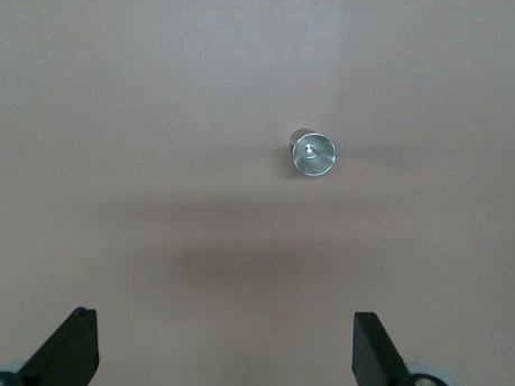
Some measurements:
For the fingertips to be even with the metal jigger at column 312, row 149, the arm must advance 36.8 cm.
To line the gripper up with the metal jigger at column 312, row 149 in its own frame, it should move 7.8 cm to the right and 3.5 cm up.
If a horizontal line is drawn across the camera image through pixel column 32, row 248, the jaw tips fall below it.
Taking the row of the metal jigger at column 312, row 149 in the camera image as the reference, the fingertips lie below it.
